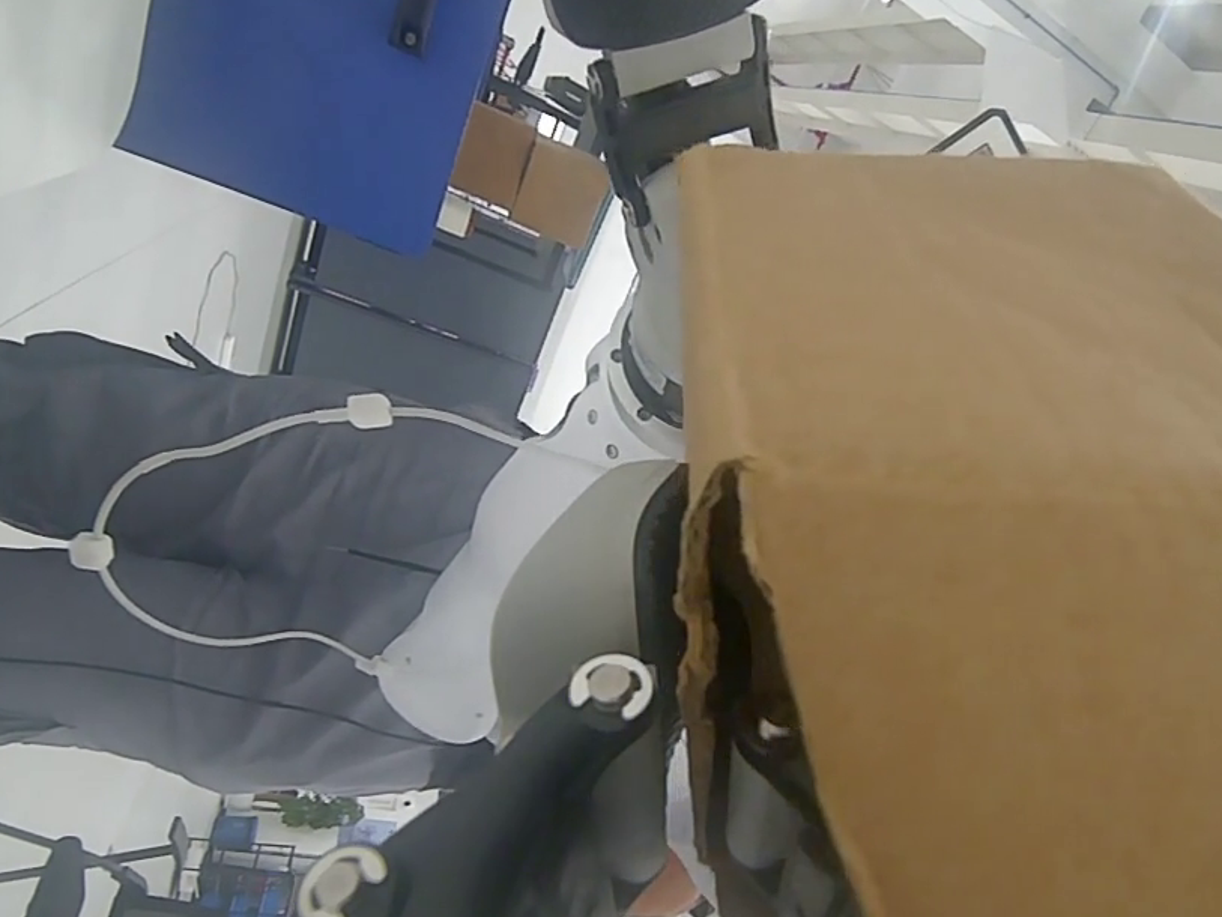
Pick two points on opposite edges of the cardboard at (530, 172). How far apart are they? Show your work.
Actual span ≈ 8.1 cm
Opposite edges: (508, 215), (548, 140)
Span in the image = √((548 - 508)² + (215 - 140)²) = 85 px
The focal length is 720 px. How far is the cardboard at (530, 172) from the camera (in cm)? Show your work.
Distance from the camera = focal length × actual span / span in the image = 720 × 8.1 / 85 = 68.6 cm
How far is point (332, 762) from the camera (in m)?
0.732
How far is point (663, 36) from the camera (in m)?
0.168
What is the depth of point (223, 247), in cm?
277.1
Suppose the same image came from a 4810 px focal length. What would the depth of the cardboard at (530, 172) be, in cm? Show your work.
Distance from the camera = focal length × actual span / span in the image = 4810 × 8.1 / 85 = 458.4 cm
